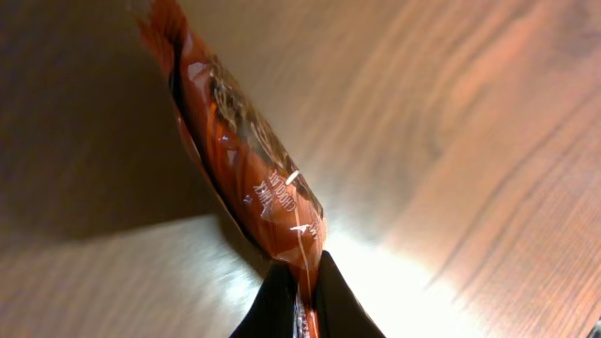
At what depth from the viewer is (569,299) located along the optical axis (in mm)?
231

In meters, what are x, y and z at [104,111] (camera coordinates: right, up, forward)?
(-0.059, 0.017, 0.092)

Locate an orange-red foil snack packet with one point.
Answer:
[238,149]

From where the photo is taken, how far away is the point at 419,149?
0.142m

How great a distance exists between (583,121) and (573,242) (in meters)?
0.088

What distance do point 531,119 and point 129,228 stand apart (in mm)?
204

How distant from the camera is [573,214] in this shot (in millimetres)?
207

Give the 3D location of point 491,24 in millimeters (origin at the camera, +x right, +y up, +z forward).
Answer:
(92, 68, 143)

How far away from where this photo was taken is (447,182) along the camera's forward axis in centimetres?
15.4

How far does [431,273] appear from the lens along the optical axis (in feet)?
0.541

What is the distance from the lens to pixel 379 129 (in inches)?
5.18

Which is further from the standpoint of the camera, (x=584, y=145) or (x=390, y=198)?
(x=584, y=145)

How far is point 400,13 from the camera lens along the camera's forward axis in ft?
0.404

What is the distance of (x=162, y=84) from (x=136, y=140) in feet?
0.064

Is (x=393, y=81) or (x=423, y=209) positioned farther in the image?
(x=423, y=209)

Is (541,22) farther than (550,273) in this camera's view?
No

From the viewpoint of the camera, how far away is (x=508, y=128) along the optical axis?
16.3 cm

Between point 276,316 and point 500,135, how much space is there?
0.522 ft
